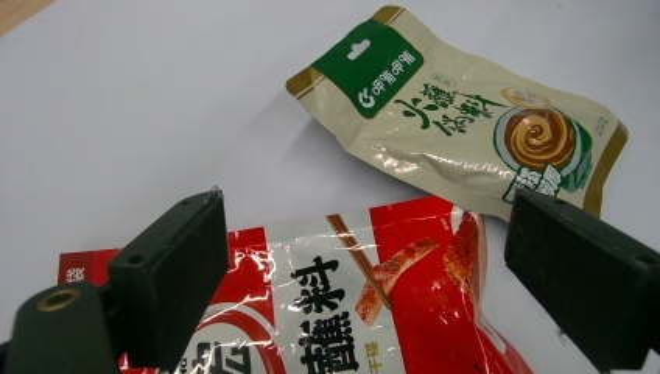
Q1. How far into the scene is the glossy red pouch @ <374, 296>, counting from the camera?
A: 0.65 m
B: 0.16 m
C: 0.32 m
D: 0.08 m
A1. B

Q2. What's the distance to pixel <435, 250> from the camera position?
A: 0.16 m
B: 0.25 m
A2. A

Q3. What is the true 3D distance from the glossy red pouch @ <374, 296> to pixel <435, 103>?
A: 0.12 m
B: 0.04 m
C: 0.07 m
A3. A

